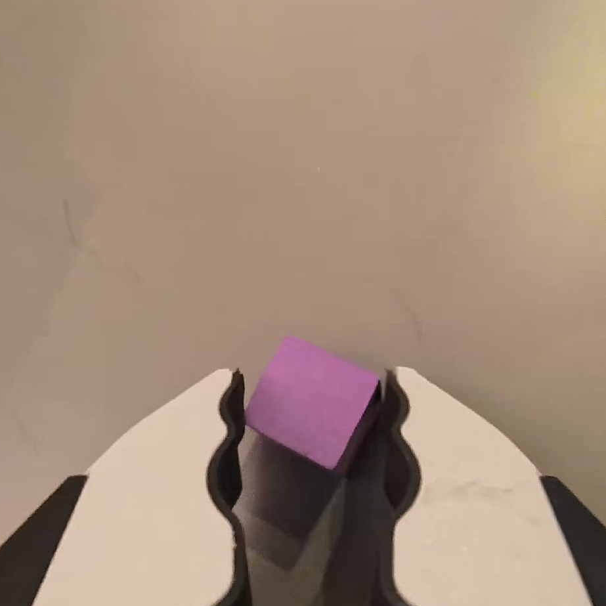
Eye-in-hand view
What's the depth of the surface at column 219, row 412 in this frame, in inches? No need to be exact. 4
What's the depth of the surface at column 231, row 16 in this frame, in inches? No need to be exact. 8
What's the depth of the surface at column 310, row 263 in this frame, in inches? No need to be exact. 7
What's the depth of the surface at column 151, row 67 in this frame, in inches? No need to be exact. 8
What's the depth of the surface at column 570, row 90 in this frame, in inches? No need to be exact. 7
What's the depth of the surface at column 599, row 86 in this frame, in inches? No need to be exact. 7
